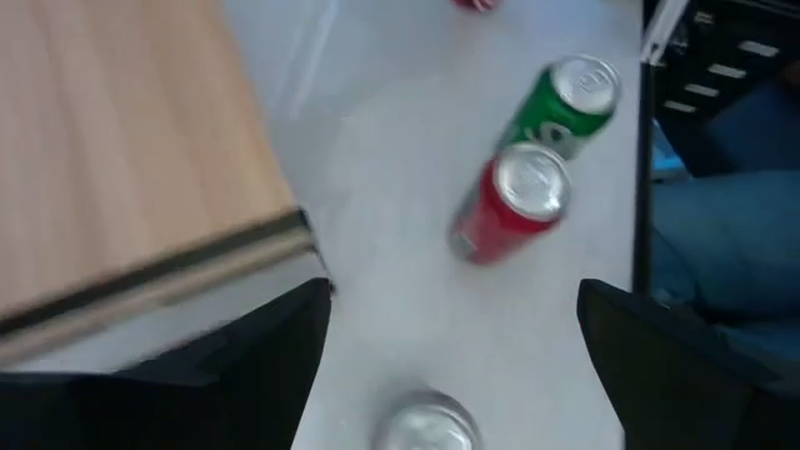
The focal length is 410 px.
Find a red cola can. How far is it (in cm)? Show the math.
Pixel: (515, 205)
Edge pixels: (480, 176), (536, 232)
Size in pixels = √((536 - 480)² + (232 - 176)²) = 79 px
True size ≈ 5.4 cm
Distance = focal length · true size / size in pixels = 410 · 5.4 / 79 = 28.0 cm
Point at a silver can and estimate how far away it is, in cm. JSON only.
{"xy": [429, 424], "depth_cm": 21.6}
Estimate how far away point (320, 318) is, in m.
0.10
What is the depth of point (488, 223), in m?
0.29
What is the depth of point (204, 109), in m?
0.23
